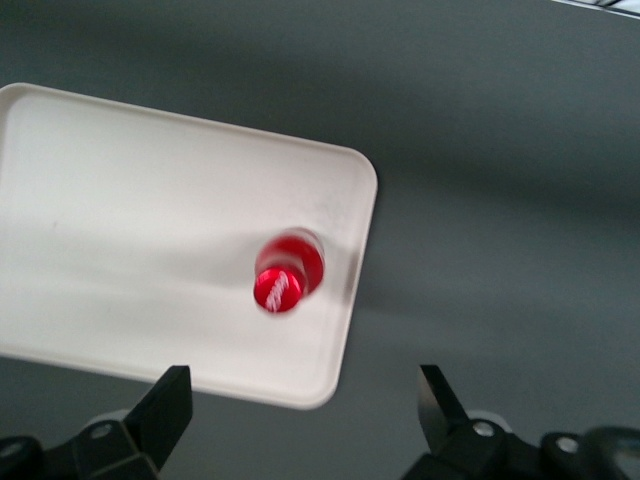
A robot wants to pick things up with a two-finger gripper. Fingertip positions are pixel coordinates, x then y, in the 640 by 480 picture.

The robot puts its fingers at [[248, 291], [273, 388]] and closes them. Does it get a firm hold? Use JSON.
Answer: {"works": false, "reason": "finger_hits_object"}

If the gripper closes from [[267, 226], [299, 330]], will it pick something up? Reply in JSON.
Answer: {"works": true}

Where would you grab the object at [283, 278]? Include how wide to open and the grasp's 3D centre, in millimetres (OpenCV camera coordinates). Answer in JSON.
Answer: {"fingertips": [[246, 258], [326, 285]], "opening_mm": 52, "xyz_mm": [-24, 20, 241]}

